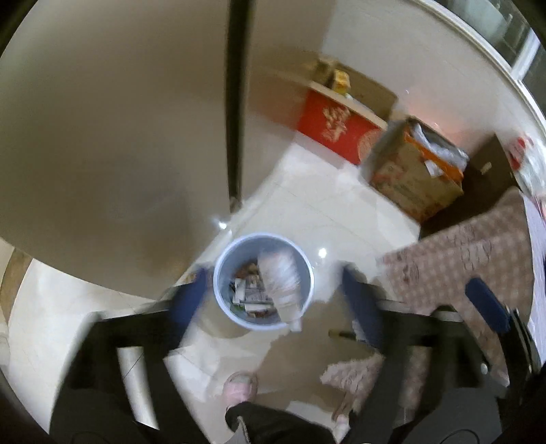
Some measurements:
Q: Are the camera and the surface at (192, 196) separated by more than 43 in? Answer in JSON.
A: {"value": false}
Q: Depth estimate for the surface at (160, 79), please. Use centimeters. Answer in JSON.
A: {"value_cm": 18.8}
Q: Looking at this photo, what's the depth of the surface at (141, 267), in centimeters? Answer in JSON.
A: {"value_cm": 41.2}
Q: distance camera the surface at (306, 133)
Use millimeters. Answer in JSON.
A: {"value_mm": 1087}
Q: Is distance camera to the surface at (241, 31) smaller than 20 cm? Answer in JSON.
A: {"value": false}
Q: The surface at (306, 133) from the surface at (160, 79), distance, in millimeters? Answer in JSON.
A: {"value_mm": 986}
